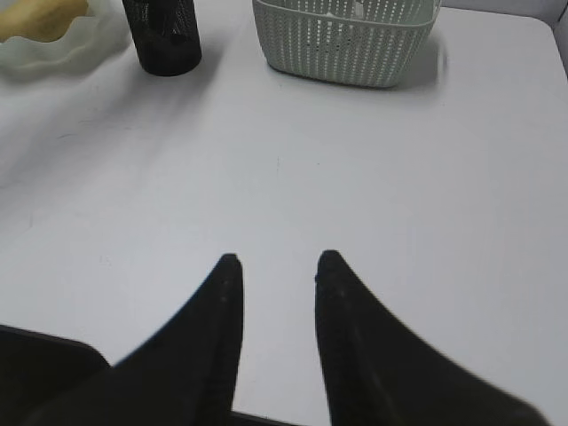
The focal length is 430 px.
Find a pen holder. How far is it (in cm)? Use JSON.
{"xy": [164, 35], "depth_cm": 47.8}
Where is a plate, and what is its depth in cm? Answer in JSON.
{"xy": [53, 44], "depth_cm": 49.7}
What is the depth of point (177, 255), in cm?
36.8
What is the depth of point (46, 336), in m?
0.327
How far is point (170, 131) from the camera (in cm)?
45.6
